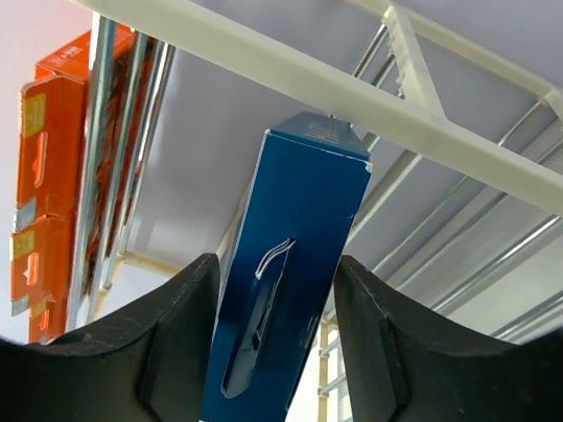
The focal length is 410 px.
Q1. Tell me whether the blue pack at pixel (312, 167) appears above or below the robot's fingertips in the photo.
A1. Above

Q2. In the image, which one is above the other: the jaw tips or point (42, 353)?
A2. The jaw tips

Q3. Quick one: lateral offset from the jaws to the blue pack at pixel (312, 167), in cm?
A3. Right 1.4 centimeters

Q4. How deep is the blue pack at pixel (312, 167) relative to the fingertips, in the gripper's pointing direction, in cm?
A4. Around 0.6 centimeters

